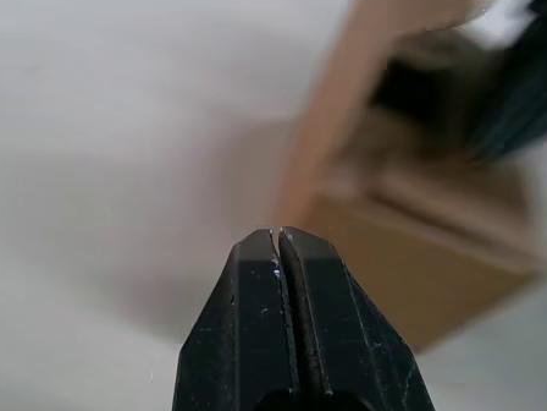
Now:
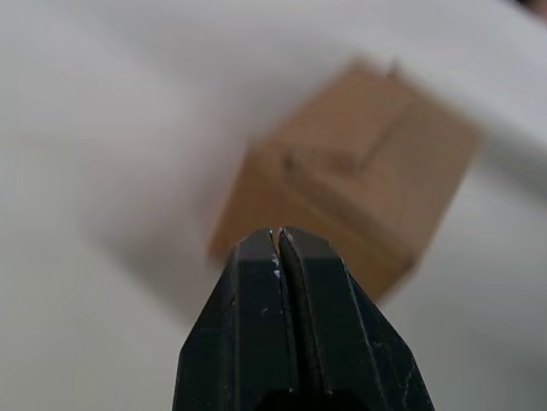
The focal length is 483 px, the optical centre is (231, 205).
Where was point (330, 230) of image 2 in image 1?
[417, 236]
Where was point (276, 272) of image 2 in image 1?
on the gripper
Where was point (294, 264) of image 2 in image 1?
on the gripper
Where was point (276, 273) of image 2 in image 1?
on the gripper
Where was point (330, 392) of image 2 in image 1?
on the gripper
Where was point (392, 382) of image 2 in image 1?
on the gripper
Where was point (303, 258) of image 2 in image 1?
on the gripper
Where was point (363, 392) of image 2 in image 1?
on the gripper
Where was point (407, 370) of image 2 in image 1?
on the gripper
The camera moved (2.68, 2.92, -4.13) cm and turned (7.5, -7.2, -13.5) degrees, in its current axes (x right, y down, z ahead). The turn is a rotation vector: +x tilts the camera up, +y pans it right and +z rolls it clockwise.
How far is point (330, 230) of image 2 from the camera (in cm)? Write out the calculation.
In image 1: (417, 236)
Lens distortion: small
With the camera's turn undone = (417, 236) rotated by (-7.5, 7.2, 13.5) degrees = (474, 358)
Parallax in x = 474 - 330 = 144 px
Pixels from centre = 474 - 231 = 243 px
Depth = (focal length * move right - pixels from centre * move ahead) / parallax = (483 * 2.68 - 243 * (-4.13)) / 144 = (1294.44 - (-1003.59)) / 144 = 2298.03 / 144 = 16.0 cm
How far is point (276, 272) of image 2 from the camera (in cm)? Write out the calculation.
In image 1: it moves with the camera, so can't triangulate
Depth ~ 7.2 cm
